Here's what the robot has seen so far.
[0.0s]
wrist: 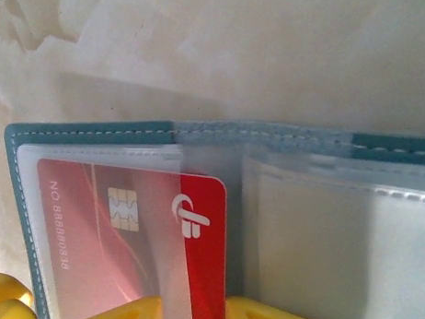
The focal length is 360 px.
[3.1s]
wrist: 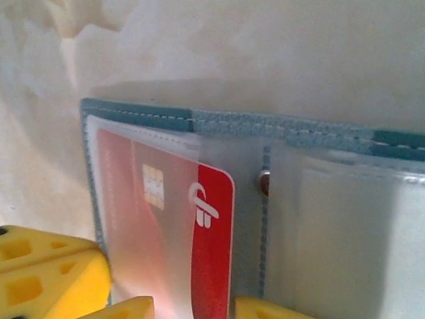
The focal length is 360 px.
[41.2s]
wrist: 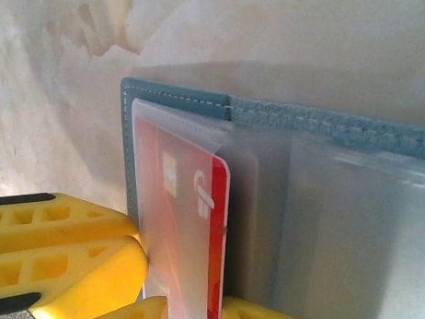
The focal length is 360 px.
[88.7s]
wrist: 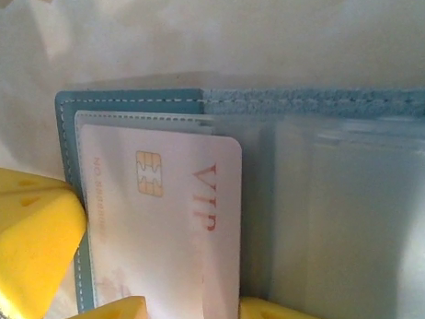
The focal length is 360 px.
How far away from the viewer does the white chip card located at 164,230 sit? 3.8 inches
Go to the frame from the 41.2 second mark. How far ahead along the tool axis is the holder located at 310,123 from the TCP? 0.3 inches
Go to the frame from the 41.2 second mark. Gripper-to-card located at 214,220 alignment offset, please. right: 0.2 inches; up: 1.1 inches
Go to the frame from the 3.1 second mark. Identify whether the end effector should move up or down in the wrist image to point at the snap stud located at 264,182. up
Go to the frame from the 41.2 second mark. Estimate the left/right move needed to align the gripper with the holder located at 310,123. right: 1.0 inches
